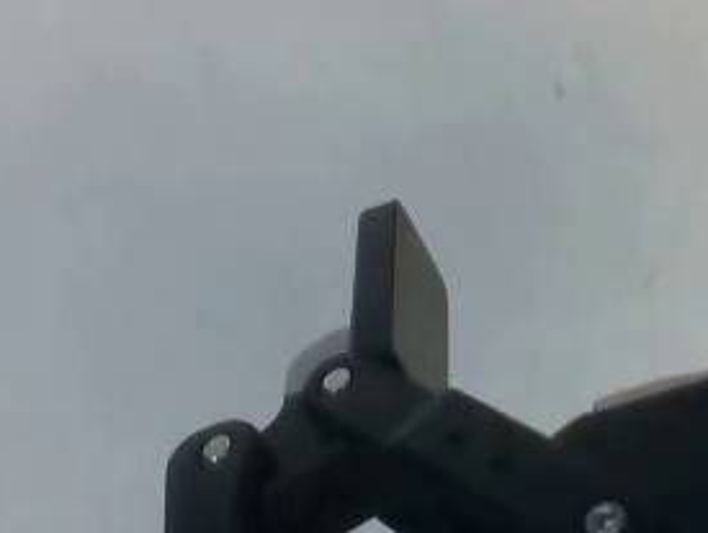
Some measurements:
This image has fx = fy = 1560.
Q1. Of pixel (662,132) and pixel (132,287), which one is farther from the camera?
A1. That's pixel (132,287).

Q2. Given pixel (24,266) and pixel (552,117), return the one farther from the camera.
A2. Pixel (24,266) is deeper.

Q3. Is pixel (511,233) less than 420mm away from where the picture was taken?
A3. No.

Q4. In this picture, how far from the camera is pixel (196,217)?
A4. It's 551mm away.

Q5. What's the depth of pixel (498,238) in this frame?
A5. Maybe 536mm.

